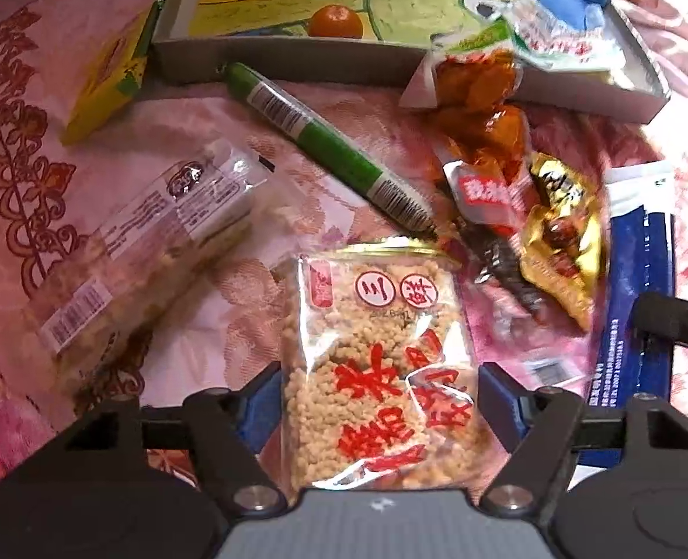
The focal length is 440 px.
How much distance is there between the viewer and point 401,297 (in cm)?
14.8

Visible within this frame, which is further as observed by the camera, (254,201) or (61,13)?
(61,13)

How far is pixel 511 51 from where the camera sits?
0.192 m

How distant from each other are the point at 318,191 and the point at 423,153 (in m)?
0.062

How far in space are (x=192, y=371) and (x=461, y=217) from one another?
0.456ft

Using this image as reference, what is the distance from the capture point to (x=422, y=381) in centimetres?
13.4

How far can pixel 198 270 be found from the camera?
17.8 cm

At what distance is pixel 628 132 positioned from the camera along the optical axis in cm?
25.5

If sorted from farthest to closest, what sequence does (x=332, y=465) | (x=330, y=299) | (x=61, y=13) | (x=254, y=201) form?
(x=61, y=13)
(x=254, y=201)
(x=330, y=299)
(x=332, y=465)

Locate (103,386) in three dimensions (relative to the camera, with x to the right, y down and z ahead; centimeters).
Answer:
(-10.1, 4.5, 15.7)

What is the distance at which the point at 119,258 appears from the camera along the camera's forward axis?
151 mm

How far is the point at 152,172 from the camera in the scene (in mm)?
195

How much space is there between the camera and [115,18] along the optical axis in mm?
238

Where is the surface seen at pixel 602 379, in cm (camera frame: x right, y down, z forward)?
(11.6, 4.7, 16.8)

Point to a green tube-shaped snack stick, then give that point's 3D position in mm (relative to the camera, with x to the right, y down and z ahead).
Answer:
(325, 148), at (-10, -63, 202)

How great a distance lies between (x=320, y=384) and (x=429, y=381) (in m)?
0.035

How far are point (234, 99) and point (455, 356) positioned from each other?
0.562ft

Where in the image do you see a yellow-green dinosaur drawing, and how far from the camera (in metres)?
(278, 7), 0.258 metres

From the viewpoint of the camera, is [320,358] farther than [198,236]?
No
